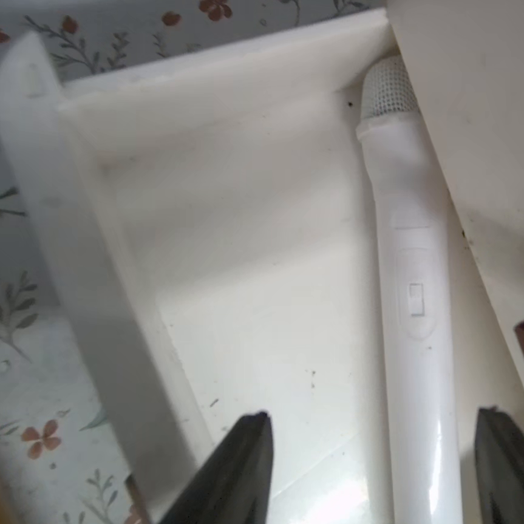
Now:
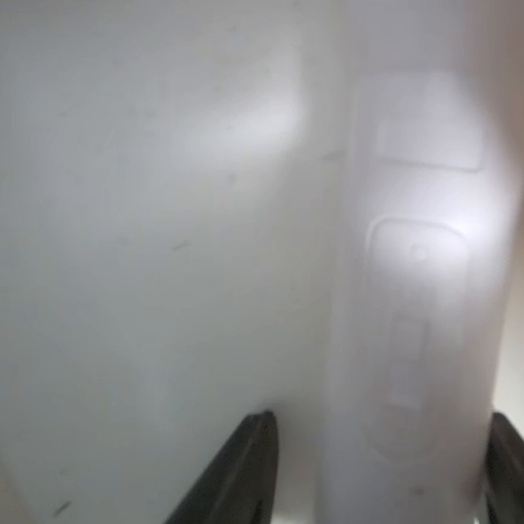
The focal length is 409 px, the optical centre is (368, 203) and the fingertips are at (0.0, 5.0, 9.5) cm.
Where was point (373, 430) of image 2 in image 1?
[408, 330]
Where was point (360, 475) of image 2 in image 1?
[405, 349]
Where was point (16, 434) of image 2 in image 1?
[192, 360]
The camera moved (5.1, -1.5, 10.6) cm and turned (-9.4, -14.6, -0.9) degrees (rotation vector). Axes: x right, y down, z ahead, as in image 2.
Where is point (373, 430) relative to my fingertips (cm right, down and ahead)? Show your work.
Same point in image 1: (408, 330)
Lens distortion: small
Without the rotation = (408, 330) rotated by (9.4, 14.6, 0.9) degrees = (513, 266)
Disparity in y = 266 − 430 = -164 px
Pixels from centre = 266 − 203 = 63 px
Depth = (focal length × move down − pixels from centre × move ahead) ÷ disparity = (409 × (-1.5) − 63 × 10.6) ÷ (-164) = (-613.5 − 667.8) ÷ (-164) = -1281.3 ÷ (-164) = 7.8 cm
Right of the camera ≈ 0.1 cm
Down from the camera ≈ 4.1 cm
Offset = (right, down, depth) − fingertips = (0.1, 4.1, 7.8) − (0.0, 5.0, 9.5) = (0.1, -0.9, -1.7) cm
Between the fingers? maybe
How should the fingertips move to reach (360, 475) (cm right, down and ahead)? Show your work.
Same point in image 1: (405, 349)
Lens distortion: small
Without the rotation = (405, 349) rotated by (9.4, 14.6, 0.9) degrees = (509, 284)
Disparity in y = 284 − 475 = -191 px
Pixels from centre = 284 − 203 = 81 px
Depth = (focal length × move down − pixels from centre × move ahead) ÷ disparity = (409 × (-1.5) − 81 × 10.6) ÷ (-191) = (-613.5 − 858.6) ÷ (-191) = -1472.1 ÷ (-191) = 7.7 cm
Right of the camera ≈ -0.2 cm
Down from the camera ≈ 4.8 cm
Offset = (right, down, depth) − fingertips = (-0.2, 4.8, 7.7) − (0.0, 5.0, 9.5) = (-0.2, -0.2, -1.8) cm
Between the fingers? maybe
